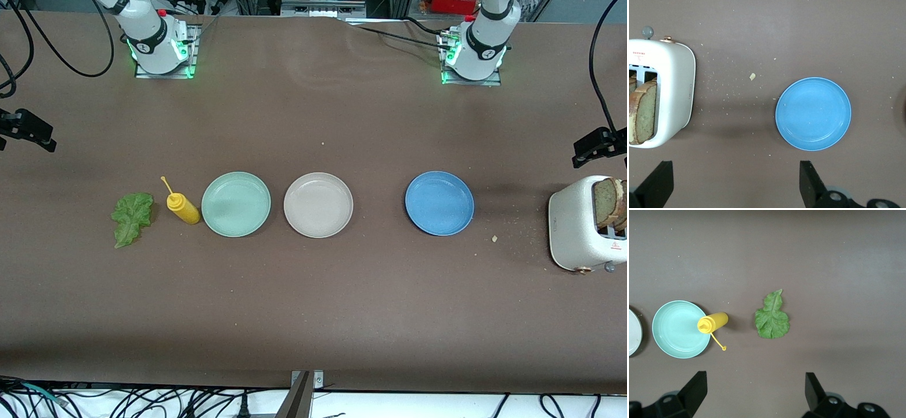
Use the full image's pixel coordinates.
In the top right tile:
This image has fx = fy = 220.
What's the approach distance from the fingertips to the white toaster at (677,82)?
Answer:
0.283m ahead.
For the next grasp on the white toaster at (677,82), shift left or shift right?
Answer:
Easy: left.
